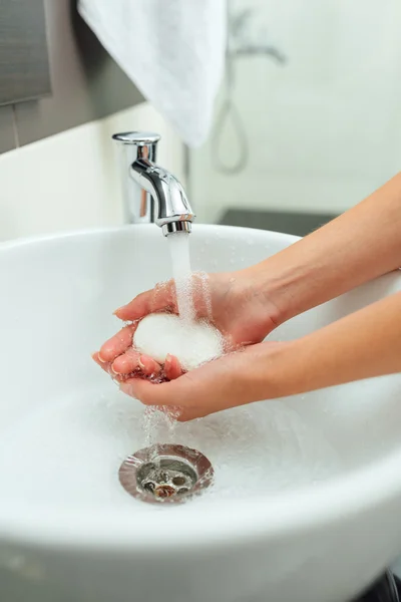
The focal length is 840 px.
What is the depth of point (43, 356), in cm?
71.8
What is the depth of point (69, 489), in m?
0.617
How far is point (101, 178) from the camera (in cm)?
90.3
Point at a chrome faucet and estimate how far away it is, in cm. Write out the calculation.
Position in the image: (150, 186)
Edge pixels: (124, 132), (173, 231)
Size in the image = sqrt((173 - 124)^2 + (231 - 132)^2) = 110 px
Real size ≈ 9.8 cm
Distance = focal length * real size / size in the image = 840 * 9.8 / 110 = 74.8 cm
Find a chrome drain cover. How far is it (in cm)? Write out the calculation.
Position in the image: (165, 474)
Edge pixels: (118, 476), (213, 472)
Size in the image = sqrt((213 - 118)^2 + (476 - 472)^2) = 95 px
Real size ≈ 7.3 cm
Distance = focal length * real size / size in the image = 840 * 7.3 / 95 = 64.5 cm
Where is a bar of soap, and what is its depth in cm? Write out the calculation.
Position in the image: (177, 339)
Edge pixels: (135, 332), (223, 349)
Size in the image = sqrt((223 - 135)^2 + (349 - 332)^2) = 90 px
Real size ≈ 7.1 cm
Distance = focal length * real size / size in the image = 840 * 7.1 / 90 = 66.3 cm
